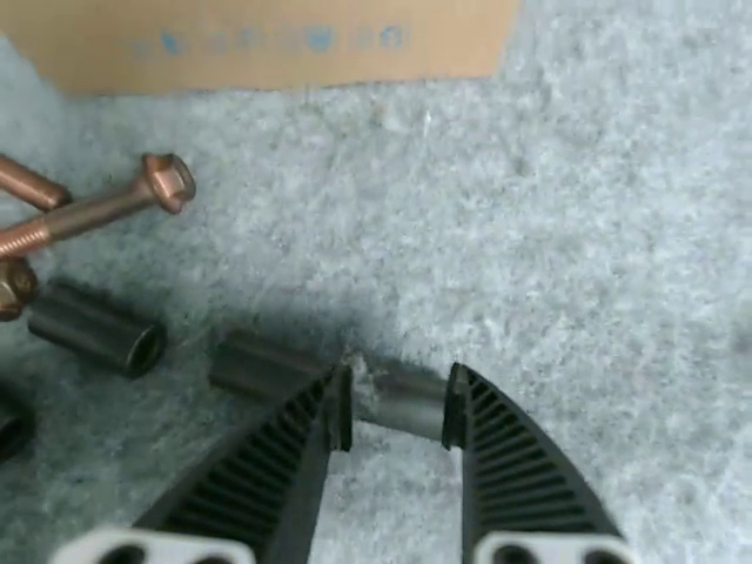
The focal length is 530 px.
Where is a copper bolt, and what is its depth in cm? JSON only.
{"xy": [166, 185], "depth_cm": 16.4}
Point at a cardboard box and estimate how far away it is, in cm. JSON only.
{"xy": [92, 46], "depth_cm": 15.9}
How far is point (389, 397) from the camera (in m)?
0.15
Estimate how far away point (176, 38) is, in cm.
15.8
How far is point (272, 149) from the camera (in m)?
0.18
